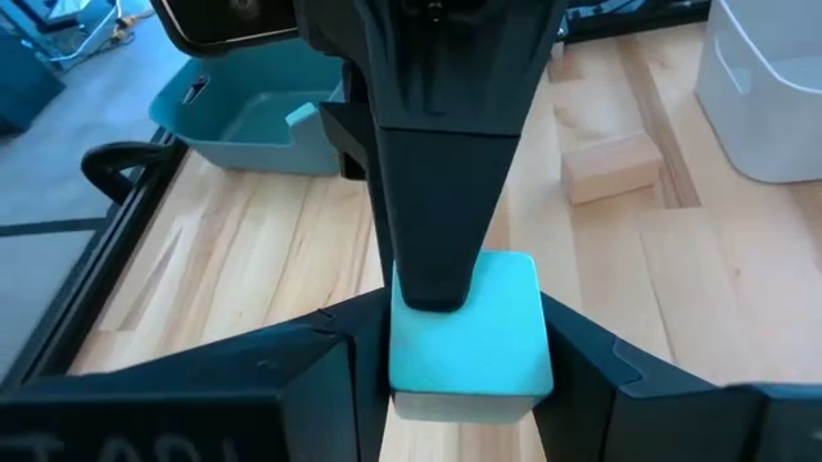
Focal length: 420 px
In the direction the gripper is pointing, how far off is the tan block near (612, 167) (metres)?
~0.191 m.
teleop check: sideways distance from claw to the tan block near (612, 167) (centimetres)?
Right by 12.6 cm.
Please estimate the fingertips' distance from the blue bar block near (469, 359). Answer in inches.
~1.1 in.
